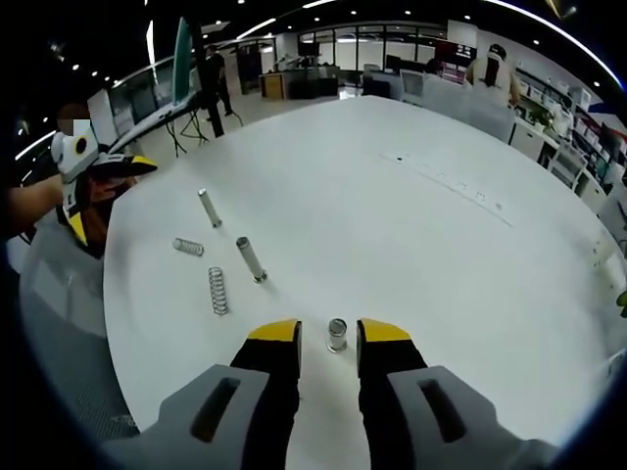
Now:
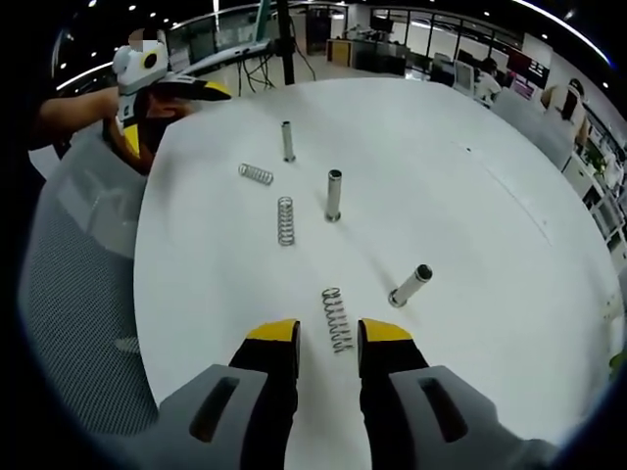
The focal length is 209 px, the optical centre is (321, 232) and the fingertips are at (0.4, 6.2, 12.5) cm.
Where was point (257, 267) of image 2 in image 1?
[203, 339]
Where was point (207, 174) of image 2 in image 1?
[150, 254]
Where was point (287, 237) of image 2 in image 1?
[221, 306]
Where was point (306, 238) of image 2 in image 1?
[239, 303]
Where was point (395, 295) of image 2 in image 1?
[331, 343]
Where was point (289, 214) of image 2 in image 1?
[220, 284]
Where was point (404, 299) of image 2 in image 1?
[342, 342]
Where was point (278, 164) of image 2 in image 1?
[208, 232]
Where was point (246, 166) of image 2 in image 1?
[180, 241]
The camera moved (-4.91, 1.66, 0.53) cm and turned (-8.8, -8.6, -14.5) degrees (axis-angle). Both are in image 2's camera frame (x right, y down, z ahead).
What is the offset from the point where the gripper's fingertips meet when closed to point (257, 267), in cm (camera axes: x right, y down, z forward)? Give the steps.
Match in image 1: (203, 339)
Lens distortion: too large to triangulate
Depth by eye ≈ 18.2 cm
Right of the camera ≈ -5.8 cm
Down from the camera ≈ 3.2 cm
From the fingertips = (right, down, depth) - fingertips = (-5.8, 3.2, 18.2) - (0.4, 6.2, 12.5) = (-6.2, -3.0, 5.7) cm
Between the fingers? no
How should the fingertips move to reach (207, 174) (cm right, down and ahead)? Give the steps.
Match in image 1: (150, 254)
Lens distortion: too large to triangulate
Depth by eye ≈ 26.6 cm
Right of the camera ≈ -16.8 cm
Down from the camera ≈ -8.5 cm
From the fingertips = (right, down, depth) - fingertips = (-16.8, -8.5, 26.6) - (0.4, 6.2, 12.5) = (-17.2, -14.7, 14.1) cm
Between the fingers? no
